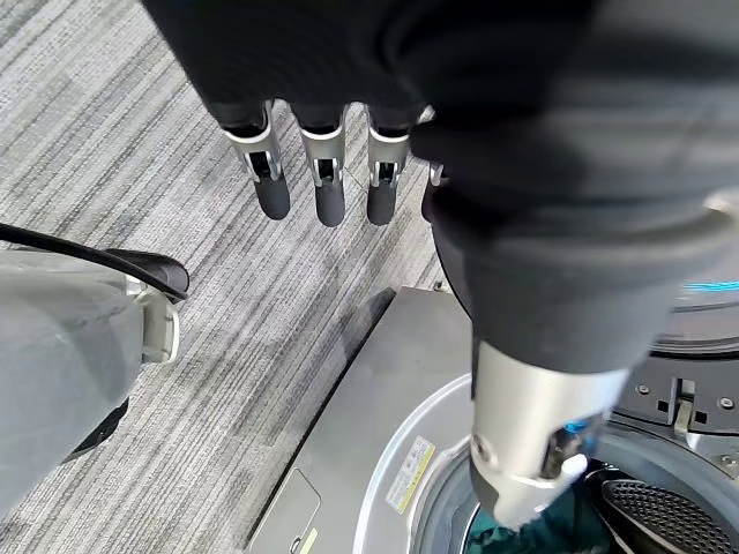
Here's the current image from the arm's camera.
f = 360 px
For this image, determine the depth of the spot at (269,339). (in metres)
Roughly 0.572 metres
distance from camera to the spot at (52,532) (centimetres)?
Roughly 45.5 centimetres
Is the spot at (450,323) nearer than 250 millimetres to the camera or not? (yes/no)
No
